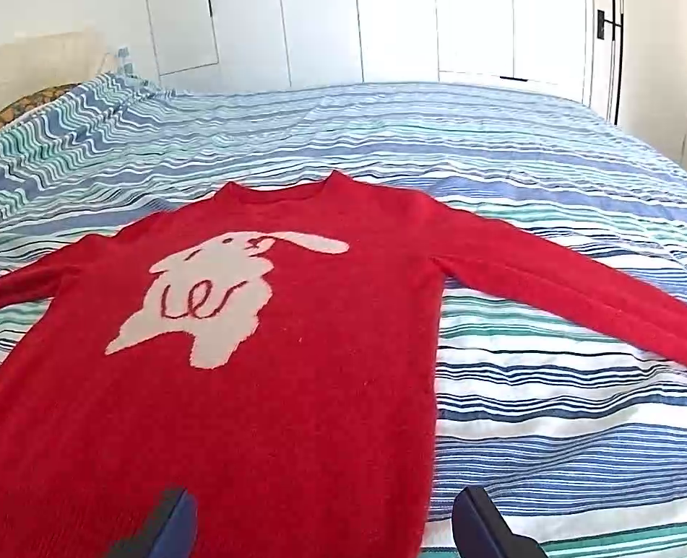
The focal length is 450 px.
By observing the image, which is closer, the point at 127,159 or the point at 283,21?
the point at 127,159

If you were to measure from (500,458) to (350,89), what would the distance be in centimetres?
146.9

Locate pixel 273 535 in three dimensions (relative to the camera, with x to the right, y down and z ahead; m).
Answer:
(-0.030, 0.110, 0.167)

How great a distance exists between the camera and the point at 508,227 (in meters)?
0.422

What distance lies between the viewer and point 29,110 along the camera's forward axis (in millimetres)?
1059

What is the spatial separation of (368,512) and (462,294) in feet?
0.650

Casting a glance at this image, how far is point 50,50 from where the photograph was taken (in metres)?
1.270

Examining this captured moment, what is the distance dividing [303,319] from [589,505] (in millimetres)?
218

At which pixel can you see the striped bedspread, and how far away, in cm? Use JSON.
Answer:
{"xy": [605, 460], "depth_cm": 18.7}

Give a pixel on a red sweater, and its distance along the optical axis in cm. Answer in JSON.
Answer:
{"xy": [207, 431], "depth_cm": 22.2}

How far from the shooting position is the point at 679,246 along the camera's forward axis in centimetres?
40.6

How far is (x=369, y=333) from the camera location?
0.291 metres

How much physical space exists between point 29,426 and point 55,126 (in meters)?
1.125

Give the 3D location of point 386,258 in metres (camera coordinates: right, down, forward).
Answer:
(0.037, -0.018, 0.383)

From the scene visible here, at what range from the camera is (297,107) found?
1.229m

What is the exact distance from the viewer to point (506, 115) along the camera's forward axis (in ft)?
3.275

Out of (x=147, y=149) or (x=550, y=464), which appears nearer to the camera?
(x=550, y=464)

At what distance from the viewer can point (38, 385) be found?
0.875 feet

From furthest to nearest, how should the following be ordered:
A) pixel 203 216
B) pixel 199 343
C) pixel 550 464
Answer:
pixel 203 216, pixel 199 343, pixel 550 464
